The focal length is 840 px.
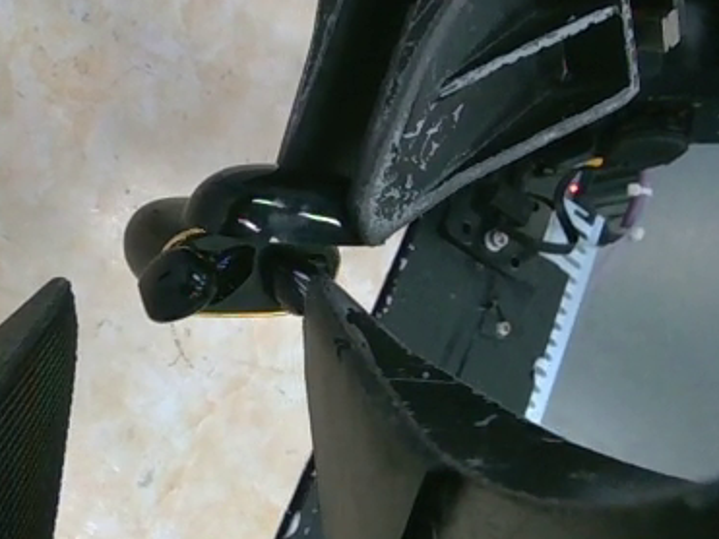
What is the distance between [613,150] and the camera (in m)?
0.46

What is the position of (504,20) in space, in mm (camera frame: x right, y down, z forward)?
(34, -59, 204)

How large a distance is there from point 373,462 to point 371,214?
98 millimetres

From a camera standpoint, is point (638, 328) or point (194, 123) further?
point (638, 328)

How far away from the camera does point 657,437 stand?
601mm

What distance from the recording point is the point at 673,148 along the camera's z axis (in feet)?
1.48

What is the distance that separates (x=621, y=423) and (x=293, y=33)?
32.4 cm

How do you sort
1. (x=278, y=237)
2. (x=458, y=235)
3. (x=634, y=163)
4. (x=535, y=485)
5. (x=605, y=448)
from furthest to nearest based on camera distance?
(x=605, y=448)
(x=458, y=235)
(x=634, y=163)
(x=278, y=237)
(x=535, y=485)

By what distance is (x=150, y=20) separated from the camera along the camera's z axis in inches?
16.84

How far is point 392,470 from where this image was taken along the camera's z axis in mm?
87

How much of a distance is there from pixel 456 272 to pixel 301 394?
0.410 feet

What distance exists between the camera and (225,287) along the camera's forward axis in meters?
0.19

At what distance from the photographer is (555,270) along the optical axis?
0.56 m

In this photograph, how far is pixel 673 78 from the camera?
0.43 meters

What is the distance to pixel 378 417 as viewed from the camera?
9.3 cm

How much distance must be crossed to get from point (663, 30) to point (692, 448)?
18.15 inches

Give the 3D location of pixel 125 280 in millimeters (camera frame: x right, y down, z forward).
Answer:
(-118, 6, 410)

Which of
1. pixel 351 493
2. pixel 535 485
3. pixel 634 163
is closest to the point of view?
pixel 535 485

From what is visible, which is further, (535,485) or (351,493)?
(351,493)

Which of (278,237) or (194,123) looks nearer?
(278,237)

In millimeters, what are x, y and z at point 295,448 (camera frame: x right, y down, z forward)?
(-36, 95, 457)

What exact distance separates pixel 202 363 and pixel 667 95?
263 mm

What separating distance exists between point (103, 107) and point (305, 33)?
13.4 centimetres
